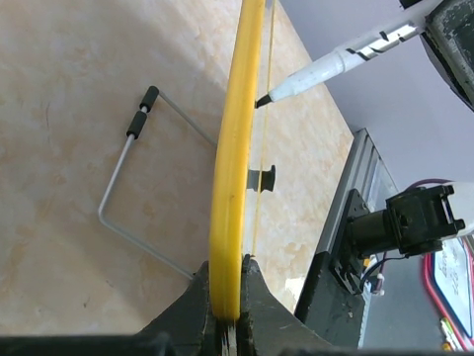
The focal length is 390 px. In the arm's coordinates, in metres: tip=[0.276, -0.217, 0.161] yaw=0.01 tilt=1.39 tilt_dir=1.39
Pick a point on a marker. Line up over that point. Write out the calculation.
Marker: at (404, 27)
Where the gripper would land: (67, 319)
Gap right in the picture ≈ 0.014 m
Gap up in the picture ≈ 0.078 m
Picture right, in the arm's axes = (cos(yaw), sin(yaw)) = (cos(0.01), sin(0.01)) = (1.000, 0.010)
Picture up, in the arm's axes = (-sin(yaw), cos(yaw)) = (-0.010, 1.000)
Move = gap right * picture right + gap up * picture up = 0.014 * (1.000, 0.010) + 0.078 * (-0.010, 1.000) = (0.013, 0.078) m
New position = tip + move = (0.276, -0.217) + (0.013, 0.078) = (0.289, -0.139) m
Length of the move = sqrt(0.013^2 + 0.078^2) = 0.079 m
Lined up before the move (within 0.02 m)? 0.079 >= 0.02, so no
